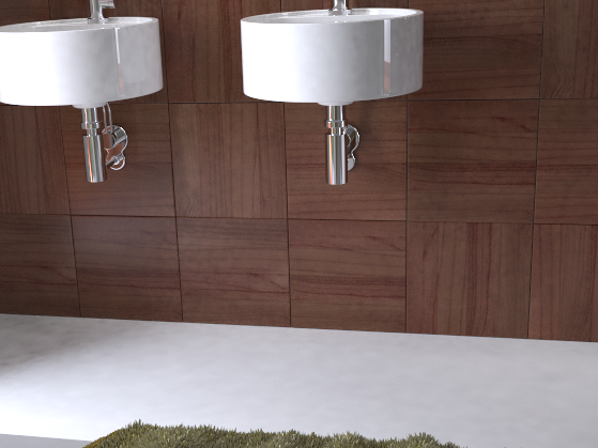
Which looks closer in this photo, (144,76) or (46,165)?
(144,76)

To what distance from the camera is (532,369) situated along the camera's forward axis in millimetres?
2384

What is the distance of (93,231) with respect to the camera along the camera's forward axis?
268 centimetres

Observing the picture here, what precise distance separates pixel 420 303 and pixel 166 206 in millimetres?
742

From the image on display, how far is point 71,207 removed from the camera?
2.67 metres

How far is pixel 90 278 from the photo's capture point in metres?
2.72

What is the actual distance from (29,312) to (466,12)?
151 cm

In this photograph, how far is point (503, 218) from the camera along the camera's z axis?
2475 mm

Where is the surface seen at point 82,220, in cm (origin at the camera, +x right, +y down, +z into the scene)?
(-62, -1, 268)

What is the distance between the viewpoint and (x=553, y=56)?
7.69 feet

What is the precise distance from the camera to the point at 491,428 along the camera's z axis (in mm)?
2101

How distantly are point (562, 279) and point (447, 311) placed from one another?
0.30 metres

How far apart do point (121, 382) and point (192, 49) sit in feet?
2.89

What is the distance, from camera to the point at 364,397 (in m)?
2.25

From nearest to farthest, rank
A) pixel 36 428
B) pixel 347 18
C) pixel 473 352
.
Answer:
pixel 36 428, pixel 347 18, pixel 473 352

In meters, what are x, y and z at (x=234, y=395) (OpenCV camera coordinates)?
(-0.15, 0.41, 2.27)

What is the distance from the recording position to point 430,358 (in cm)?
245

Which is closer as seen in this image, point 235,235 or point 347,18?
point 347,18

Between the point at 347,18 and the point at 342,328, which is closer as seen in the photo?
the point at 347,18

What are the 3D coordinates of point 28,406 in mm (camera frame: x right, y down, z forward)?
(-648, 439, 2223)

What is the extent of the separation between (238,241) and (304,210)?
0.68 feet

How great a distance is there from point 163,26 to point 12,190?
0.67 meters

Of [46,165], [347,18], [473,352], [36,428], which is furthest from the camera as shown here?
[46,165]
